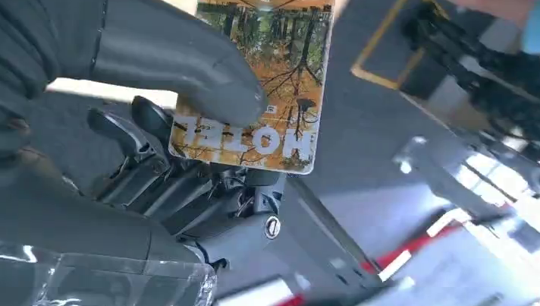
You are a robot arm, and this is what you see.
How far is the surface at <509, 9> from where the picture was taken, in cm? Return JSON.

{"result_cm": 76.0}

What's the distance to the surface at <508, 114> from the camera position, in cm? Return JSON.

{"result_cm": 168.4}

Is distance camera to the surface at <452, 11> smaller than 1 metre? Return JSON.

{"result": false}

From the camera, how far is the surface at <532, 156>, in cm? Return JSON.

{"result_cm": 169.1}

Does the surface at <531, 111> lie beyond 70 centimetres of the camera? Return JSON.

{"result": true}

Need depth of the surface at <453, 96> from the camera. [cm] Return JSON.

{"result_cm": 281.6}

